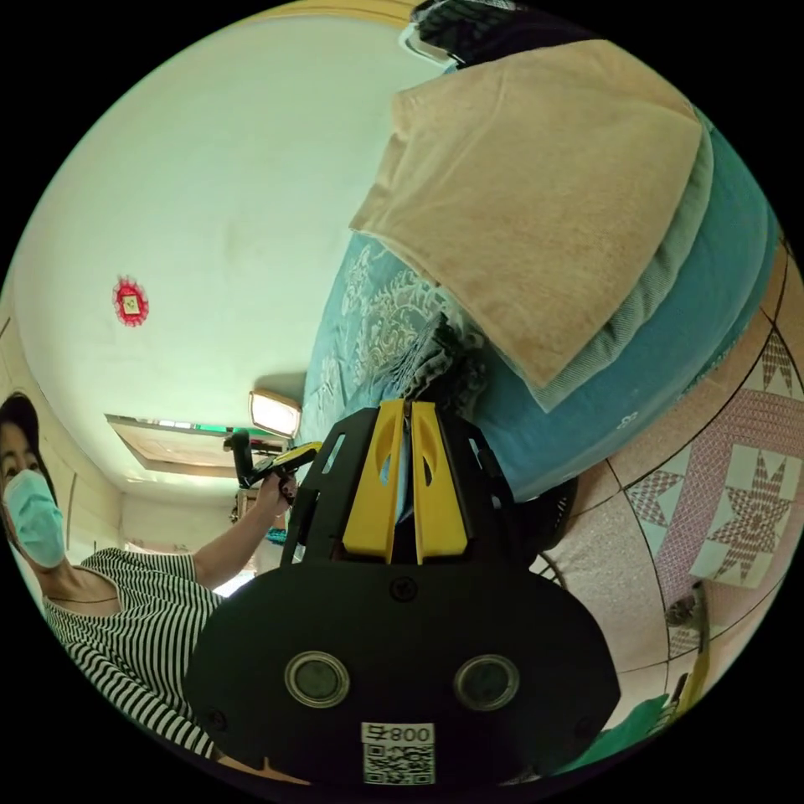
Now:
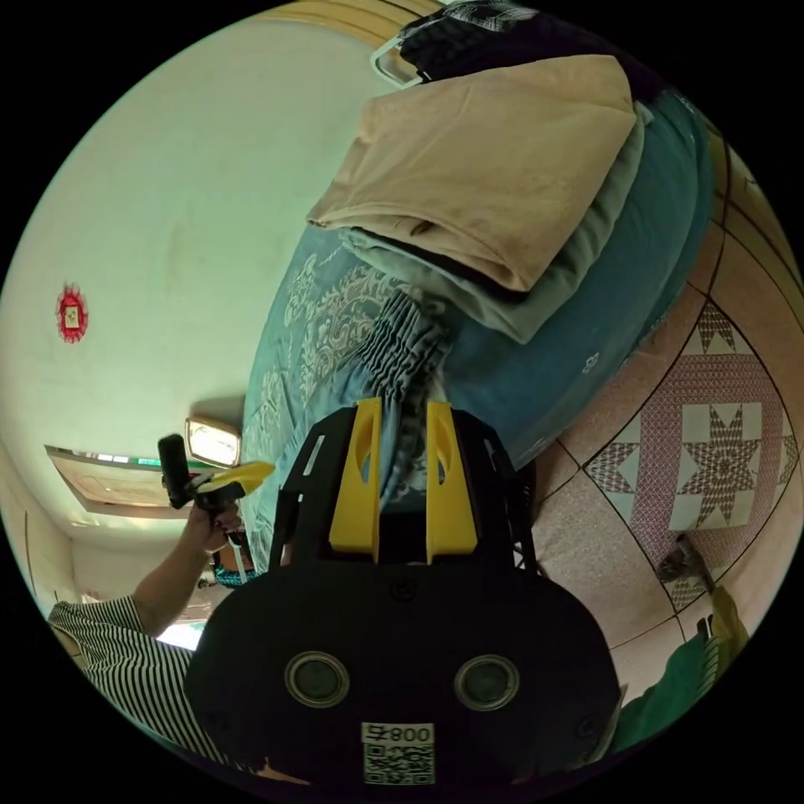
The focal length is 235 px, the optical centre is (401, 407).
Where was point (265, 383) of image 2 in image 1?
[324, 366]
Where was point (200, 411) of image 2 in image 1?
[263, 385]
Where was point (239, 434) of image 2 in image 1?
[299, 407]
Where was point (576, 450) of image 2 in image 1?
[621, 470]
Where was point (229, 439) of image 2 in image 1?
[290, 410]
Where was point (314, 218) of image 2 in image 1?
[356, 228]
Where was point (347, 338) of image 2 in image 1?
[396, 346]
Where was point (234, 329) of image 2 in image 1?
[296, 312]
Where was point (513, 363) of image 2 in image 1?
[540, 417]
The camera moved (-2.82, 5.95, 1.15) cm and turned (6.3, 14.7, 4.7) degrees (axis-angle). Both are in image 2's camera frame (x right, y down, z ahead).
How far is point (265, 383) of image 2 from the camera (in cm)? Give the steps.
Same point in image 1: (324, 366)
Lens distortion: too large to triangulate
Estimated depth ≈ 85.1 cm
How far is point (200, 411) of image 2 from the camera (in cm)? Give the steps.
Same point in image 1: (263, 385)
Lens distortion: too large to triangulate
Estimated depth ≈ 113.1 cm
